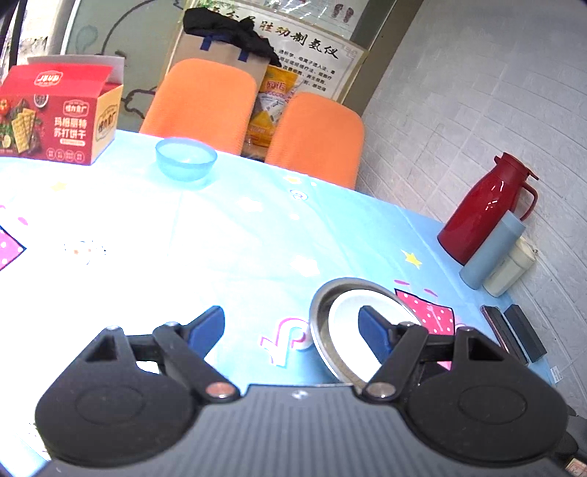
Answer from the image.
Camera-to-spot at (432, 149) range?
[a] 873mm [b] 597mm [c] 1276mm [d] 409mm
[a]
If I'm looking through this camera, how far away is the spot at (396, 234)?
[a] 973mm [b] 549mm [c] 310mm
[b]
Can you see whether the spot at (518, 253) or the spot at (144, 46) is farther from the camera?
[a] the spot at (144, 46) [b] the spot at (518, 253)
[a]
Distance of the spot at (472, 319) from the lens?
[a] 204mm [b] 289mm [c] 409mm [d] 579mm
[c]
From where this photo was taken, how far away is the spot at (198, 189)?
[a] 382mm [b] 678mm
[a]
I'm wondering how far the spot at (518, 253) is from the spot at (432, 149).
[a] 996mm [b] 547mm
[b]
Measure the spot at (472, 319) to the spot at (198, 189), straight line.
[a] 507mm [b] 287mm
[a]
